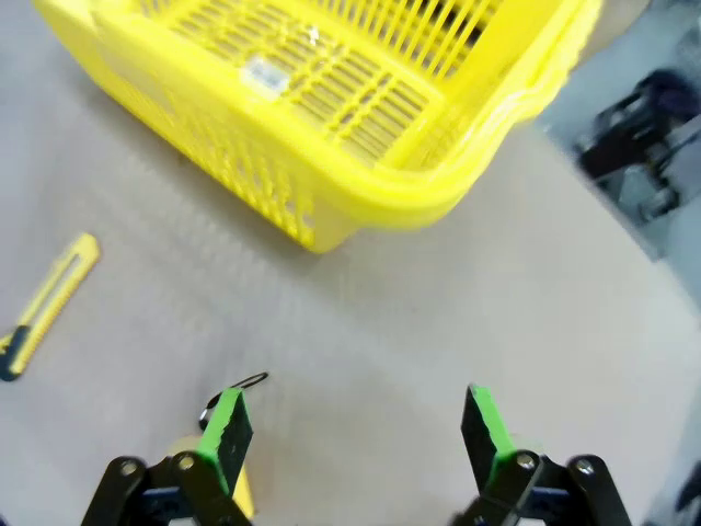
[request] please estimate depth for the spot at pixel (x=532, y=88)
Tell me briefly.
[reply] In this image, the depth of the spot at pixel (x=532, y=88) is roughly 11.9 centimetres.
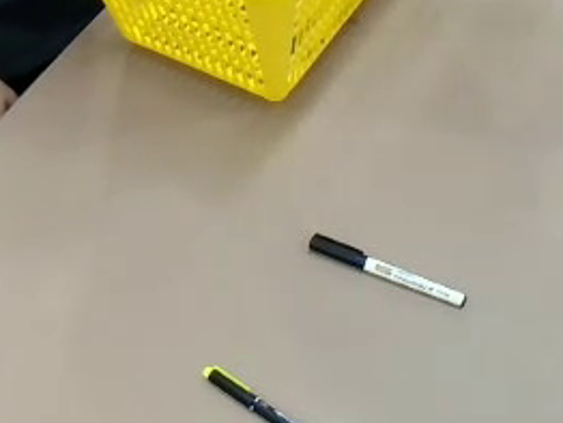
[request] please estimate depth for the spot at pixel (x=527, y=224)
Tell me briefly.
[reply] In this image, the depth of the spot at pixel (x=527, y=224) is roughly 65.4 centimetres.
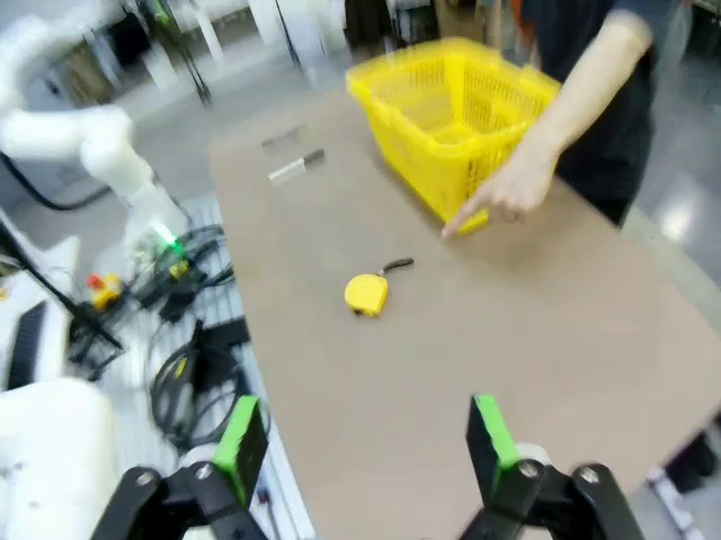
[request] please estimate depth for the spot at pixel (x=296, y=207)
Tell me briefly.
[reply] In this image, the depth of the spot at pixel (x=296, y=207) is roughly 77.4 centimetres.
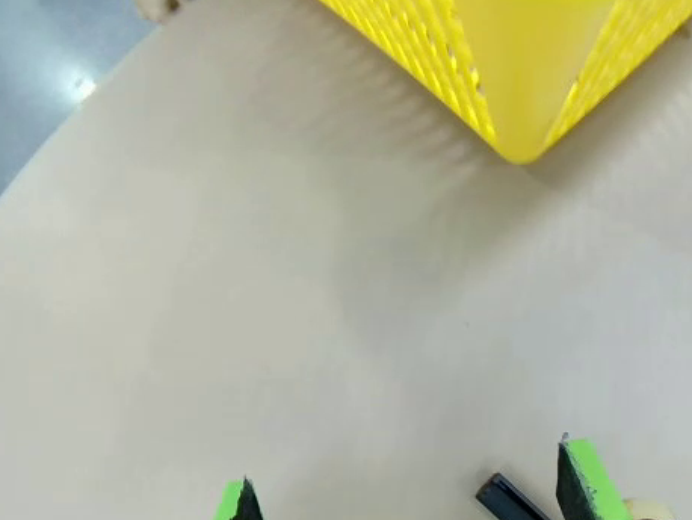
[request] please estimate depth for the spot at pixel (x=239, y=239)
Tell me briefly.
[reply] In this image, the depth of the spot at pixel (x=239, y=239) is roughly 28.7 centimetres.
